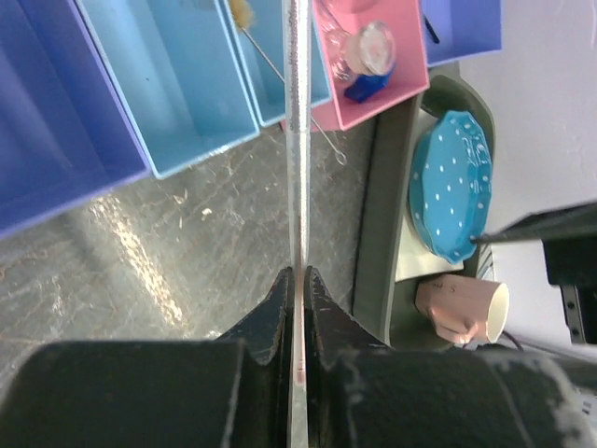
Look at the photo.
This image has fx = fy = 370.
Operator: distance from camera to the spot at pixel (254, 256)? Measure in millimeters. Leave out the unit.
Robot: 330
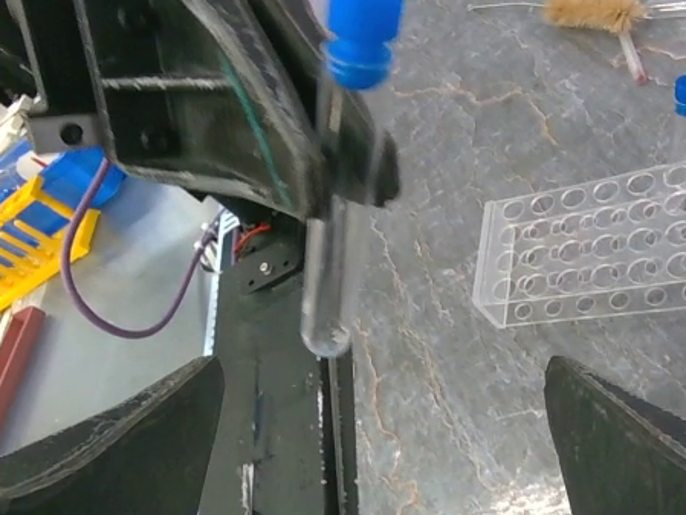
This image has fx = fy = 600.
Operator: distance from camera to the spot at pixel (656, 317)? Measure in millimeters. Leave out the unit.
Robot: 306
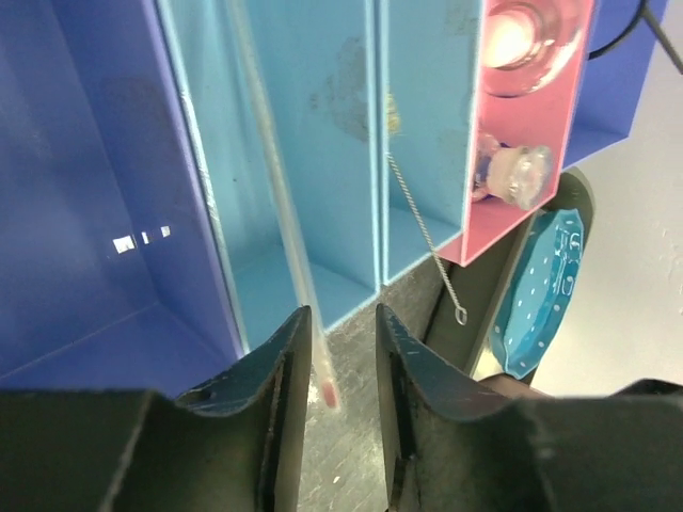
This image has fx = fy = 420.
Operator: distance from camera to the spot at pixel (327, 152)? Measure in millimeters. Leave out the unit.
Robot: 176
